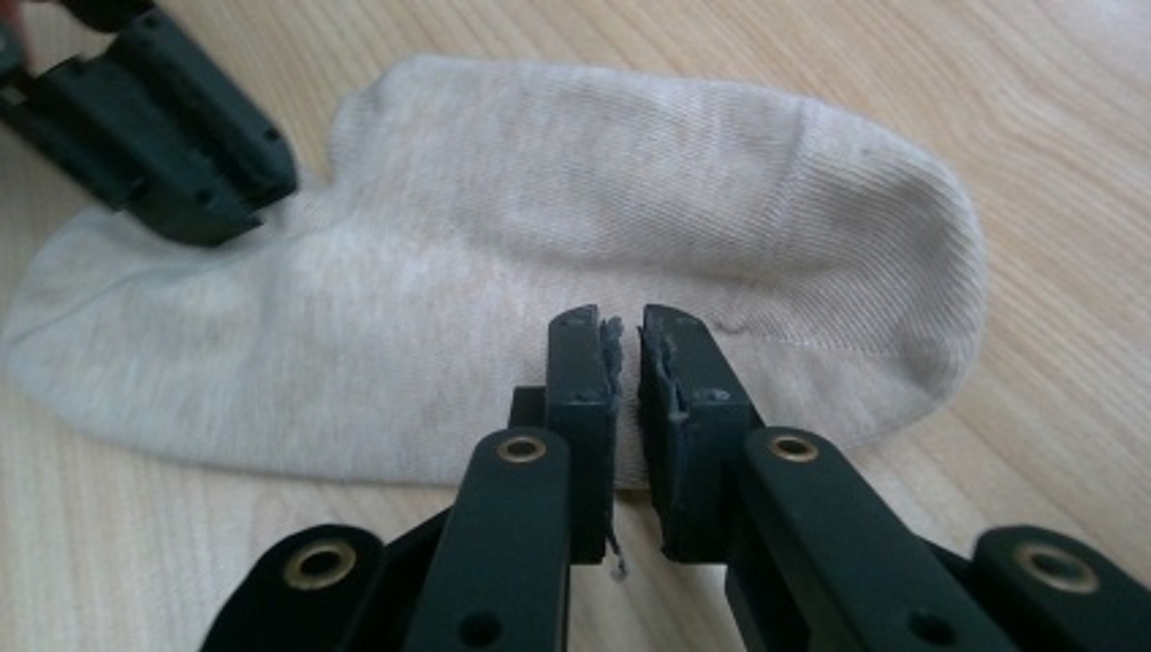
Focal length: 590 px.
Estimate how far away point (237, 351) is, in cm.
10.2
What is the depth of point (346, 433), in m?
0.095
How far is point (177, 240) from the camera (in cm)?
11.9
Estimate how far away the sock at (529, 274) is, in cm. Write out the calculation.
Physical span ≈ 17.6 cm
Edges: (39, 253), (981, 294)
Apparent span = √((981 − 39)² + (294 − 253)²) = 943 px
Distance from the camera = focal length × physical span ÷ apparent span = 590 × 17.6 ÷ 943 = 11.0 cm
